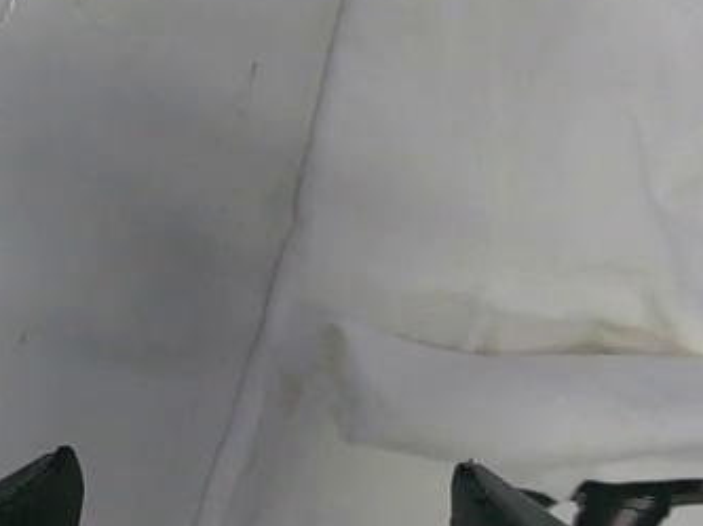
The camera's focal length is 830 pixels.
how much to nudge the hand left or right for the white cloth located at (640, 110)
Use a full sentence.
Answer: The lateral offset of the white cloth located at (640, 110) from the gripper fingertips is 12.0 centimeters to the right.
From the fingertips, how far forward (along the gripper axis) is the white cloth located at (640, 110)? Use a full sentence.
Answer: In the pointing direction, the distance still to close between the jaws and the white cloth located at (640, 110) is 16.6 centimeters.
